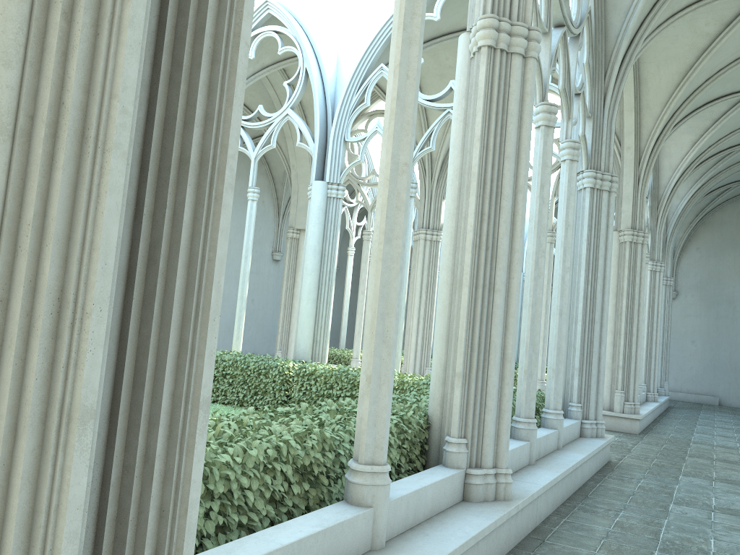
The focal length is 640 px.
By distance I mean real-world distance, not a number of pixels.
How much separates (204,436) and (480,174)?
3.53 meters

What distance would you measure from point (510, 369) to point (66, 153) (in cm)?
395

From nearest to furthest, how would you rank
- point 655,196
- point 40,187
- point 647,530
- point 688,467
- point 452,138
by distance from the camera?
point 40,187
point 452,138
point 647,530
point 688,467
point 655,196

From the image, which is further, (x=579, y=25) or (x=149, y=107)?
(x=579, y=25)

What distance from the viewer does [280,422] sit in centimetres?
448

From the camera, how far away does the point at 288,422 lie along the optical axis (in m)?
4.10

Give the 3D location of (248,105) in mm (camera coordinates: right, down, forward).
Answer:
(-3249, -4580, 17102)

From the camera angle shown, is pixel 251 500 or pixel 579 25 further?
pixel 579 25

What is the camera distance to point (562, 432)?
24.8 feet

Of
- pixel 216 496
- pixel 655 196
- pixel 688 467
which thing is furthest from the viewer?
pixel 655 196

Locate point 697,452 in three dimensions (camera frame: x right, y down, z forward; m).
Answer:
(5.55, 2.95, 10.85)

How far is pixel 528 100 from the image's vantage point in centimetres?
509

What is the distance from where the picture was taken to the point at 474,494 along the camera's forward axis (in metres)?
4.69

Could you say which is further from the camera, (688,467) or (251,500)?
(688,467)

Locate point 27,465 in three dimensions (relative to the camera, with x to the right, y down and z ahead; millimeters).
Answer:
(-808, 444, 1511)

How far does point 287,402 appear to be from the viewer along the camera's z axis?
10.2 m

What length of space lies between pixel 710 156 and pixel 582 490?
14.1m

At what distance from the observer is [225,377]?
10926 millimetres

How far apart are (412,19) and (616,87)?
21.6 ft

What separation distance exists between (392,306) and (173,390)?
1850 millimetres

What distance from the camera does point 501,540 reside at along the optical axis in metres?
4.58

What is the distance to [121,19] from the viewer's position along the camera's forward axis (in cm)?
163

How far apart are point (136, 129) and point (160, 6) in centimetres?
40
